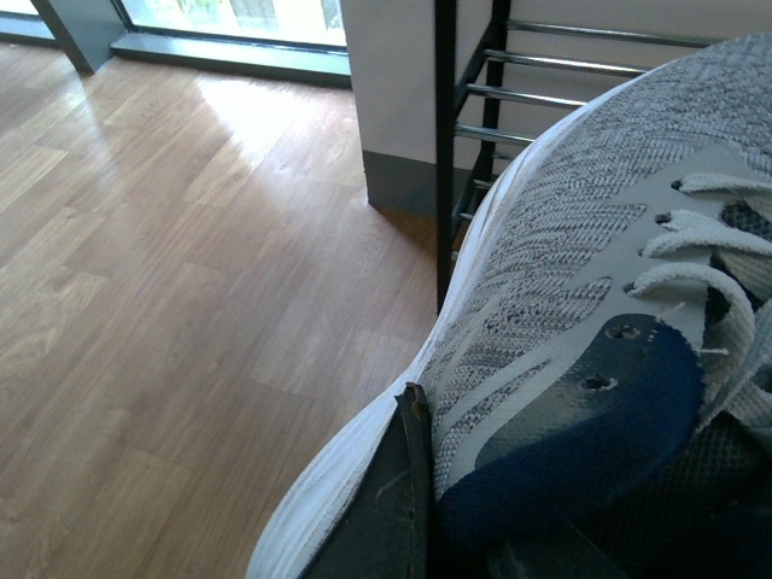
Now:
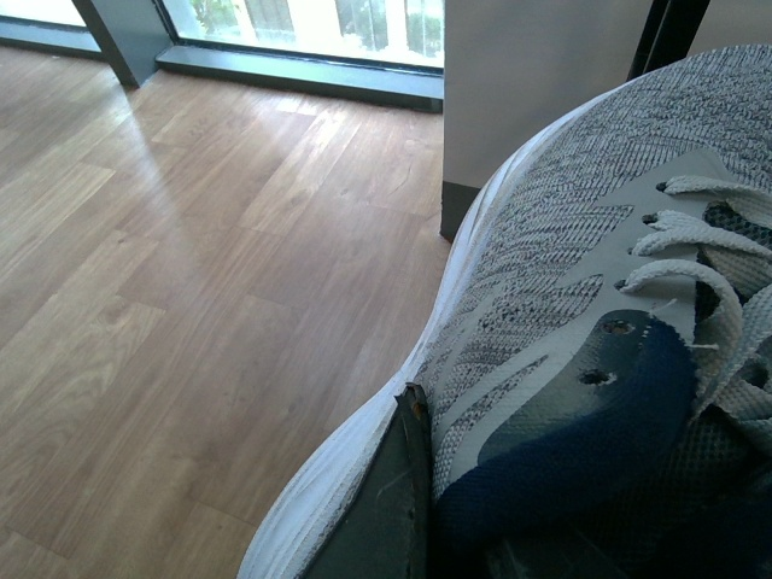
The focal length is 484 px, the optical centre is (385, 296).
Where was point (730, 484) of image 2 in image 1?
on the gripper
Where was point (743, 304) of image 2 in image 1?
moved
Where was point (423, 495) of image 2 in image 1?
on the gripper
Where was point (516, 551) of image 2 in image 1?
on the gripper
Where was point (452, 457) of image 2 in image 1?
on the gripper
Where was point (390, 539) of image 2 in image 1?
on the gripper
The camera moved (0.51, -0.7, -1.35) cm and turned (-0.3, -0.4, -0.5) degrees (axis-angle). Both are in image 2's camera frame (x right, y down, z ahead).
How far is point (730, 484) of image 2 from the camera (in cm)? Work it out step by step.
In image 1: it moves with the camera, so can't triangulate
Depth by eye ≈ 7.5 cm
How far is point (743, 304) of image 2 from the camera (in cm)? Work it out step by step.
In image 1: it moved, so can't triangulate
Depth by eye ≈ 8.4 cm
